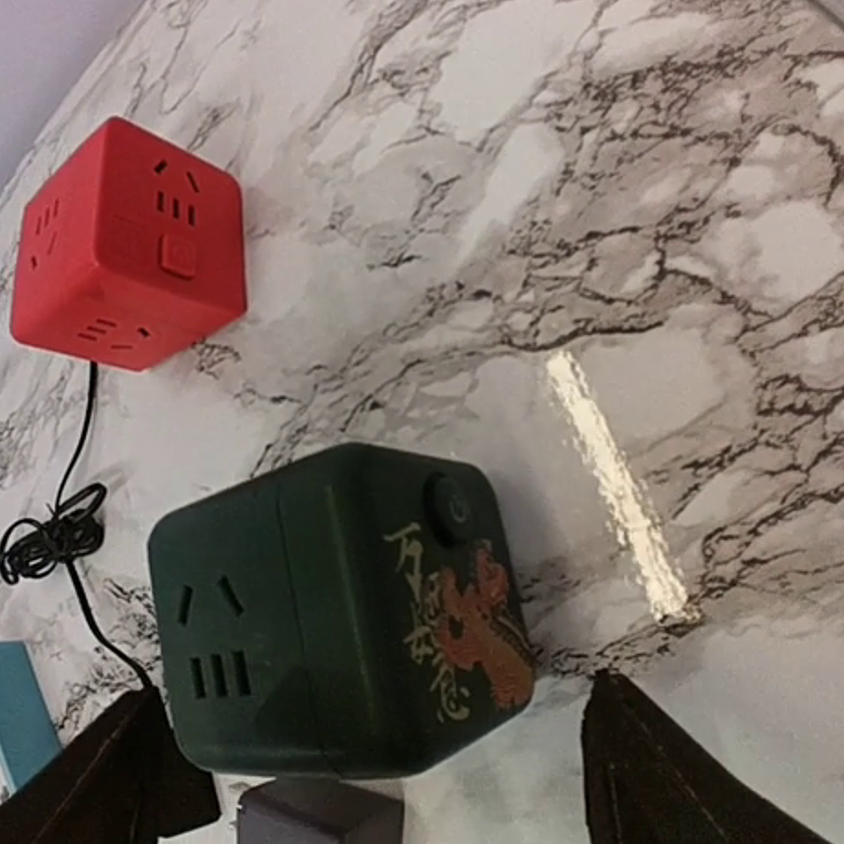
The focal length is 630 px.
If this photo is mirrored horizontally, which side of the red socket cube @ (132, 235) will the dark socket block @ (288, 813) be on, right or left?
left

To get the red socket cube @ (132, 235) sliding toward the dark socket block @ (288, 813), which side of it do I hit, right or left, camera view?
left

